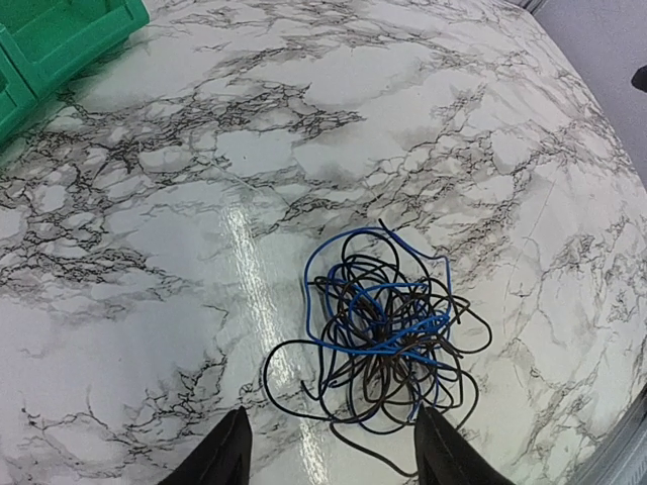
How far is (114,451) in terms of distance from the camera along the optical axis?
152mm

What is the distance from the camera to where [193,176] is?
220 mm

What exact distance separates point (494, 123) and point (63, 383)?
44.6cm

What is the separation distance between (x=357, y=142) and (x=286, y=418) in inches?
8.21

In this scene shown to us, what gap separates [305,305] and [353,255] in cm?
4.9

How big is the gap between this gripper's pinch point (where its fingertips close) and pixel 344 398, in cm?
11.5

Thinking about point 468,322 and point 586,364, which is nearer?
point 468,322

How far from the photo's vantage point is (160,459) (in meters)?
0.16

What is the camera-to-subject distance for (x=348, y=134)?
266 mm

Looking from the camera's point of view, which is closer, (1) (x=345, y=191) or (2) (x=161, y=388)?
(2) (x=161, y=388)

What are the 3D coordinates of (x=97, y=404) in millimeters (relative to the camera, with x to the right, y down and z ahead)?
(-139, 93, 158)

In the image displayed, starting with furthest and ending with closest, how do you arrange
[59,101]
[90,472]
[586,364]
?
[586,364], [59,101], [90,472]

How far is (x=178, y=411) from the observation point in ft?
0.56

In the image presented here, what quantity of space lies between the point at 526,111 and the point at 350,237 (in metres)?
0.32

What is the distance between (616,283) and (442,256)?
27.5cm

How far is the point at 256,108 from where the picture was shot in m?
0.25

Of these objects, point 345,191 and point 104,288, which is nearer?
point 104,288

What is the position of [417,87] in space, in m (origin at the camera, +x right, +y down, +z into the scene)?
(0.088, -0.164, 0.311)

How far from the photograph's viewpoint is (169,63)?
24.6cm

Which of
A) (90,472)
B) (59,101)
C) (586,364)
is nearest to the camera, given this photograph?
(90,472)

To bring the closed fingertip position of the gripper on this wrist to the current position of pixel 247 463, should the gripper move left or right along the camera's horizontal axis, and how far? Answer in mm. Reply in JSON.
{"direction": "left", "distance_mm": 26}

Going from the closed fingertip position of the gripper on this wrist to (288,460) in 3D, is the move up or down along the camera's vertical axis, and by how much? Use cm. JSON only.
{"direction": "down", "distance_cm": 7.4}

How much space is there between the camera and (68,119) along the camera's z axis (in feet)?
0.67

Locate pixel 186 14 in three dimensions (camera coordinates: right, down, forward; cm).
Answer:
(-14.6, -23.9, 27.0)

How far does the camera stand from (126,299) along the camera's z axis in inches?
7.22

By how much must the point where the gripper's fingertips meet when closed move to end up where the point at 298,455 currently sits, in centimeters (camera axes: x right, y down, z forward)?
(-2.0, 7.2, 8.8)

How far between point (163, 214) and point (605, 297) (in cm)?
44.3
